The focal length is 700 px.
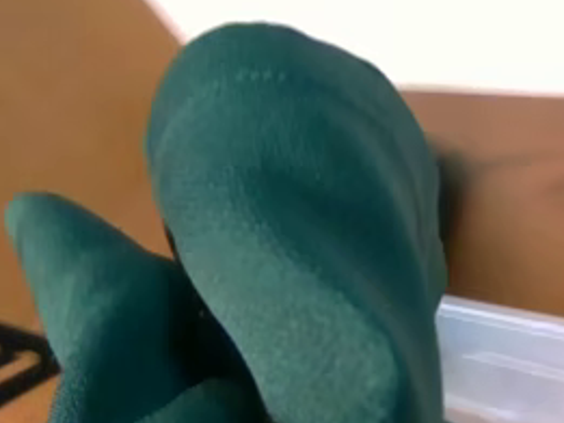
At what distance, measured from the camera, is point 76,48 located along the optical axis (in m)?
0.939

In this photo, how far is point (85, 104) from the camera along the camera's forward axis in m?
0.958

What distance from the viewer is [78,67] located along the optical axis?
946 millimetres

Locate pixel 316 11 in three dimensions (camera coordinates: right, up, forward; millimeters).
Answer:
(37, 221, 807)

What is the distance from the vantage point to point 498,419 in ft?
1.561

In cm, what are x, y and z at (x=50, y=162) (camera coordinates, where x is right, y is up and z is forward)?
(-31.5, 6.5, 94.8)

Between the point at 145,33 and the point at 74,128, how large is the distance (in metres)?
0.166

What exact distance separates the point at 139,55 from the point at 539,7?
0.568 metres

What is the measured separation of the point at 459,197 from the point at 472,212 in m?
0.026

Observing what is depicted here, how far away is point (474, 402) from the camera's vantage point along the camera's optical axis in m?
0.487

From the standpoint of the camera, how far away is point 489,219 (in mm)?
600

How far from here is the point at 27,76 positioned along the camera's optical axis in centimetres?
90.8

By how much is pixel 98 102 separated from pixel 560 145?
2.016 feet

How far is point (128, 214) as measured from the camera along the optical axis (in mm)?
979

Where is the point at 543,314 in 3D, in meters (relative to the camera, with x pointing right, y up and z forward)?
(0.190, -0.076, 0.516)

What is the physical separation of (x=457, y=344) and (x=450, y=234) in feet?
0.662

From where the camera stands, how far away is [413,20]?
0.715 metres
